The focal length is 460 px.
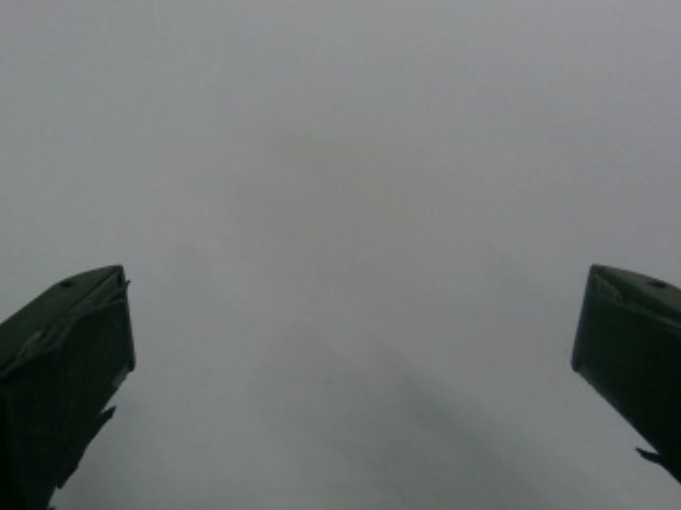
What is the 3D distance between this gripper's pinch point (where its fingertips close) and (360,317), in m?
0.04

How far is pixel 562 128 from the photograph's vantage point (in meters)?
0.20

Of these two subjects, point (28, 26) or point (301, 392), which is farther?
point (28, 26)

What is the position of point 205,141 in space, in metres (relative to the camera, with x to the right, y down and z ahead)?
(-0.054, -0.045, 0.181)

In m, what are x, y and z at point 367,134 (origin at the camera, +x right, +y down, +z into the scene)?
(0.011, -0.049, 0.191)

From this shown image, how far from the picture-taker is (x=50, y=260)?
149 mm

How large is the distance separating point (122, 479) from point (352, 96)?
0.17 m

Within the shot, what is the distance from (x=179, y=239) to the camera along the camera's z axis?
15.8 cm

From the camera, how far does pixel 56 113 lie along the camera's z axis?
0.594 feet

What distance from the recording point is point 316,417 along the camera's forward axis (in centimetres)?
13.4

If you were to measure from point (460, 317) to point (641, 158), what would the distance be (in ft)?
0.37

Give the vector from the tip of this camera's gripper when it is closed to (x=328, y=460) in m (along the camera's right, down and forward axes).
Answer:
(-0.005, 0.051, 0.016)

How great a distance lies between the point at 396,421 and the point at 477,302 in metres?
0.05

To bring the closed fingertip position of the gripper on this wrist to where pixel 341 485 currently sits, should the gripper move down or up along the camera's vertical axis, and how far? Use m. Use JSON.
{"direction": "down", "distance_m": 0.057}

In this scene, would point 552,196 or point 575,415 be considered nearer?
point 575,415

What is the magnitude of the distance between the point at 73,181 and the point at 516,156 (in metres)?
0.17

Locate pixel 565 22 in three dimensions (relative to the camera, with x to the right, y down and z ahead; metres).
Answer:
(0.113, -0.118, 0.239)

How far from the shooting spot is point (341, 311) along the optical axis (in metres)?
0.15

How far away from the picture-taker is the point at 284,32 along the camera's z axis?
21.8 centimetres

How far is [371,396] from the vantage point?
0.14 meters

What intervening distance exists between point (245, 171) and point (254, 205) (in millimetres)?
16

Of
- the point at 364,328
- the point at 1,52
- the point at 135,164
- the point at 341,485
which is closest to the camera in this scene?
the point at 341,485

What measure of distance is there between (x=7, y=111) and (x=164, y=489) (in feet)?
0.53

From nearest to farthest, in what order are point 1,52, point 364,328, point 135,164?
point 364,328
point 135,164
point 1,52

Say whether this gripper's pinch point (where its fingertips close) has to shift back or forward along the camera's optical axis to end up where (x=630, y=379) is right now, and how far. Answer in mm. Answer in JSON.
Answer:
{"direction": "back", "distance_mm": 34}

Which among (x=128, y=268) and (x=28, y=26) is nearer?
(x=128, y=268)

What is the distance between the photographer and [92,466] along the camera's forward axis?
0.12 metres
